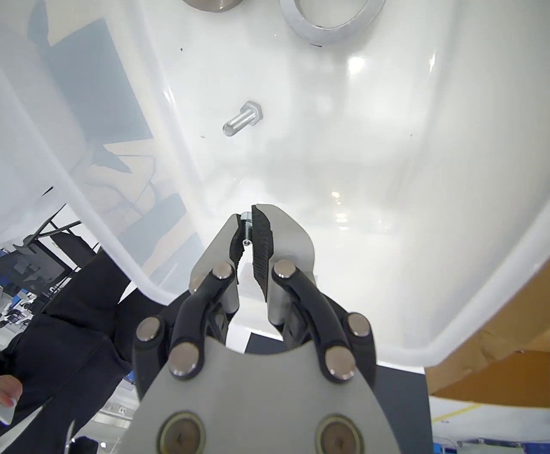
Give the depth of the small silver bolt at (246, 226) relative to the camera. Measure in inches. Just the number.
4.9
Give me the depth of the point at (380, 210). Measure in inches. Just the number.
6.4
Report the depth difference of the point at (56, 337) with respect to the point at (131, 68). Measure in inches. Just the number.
15.7
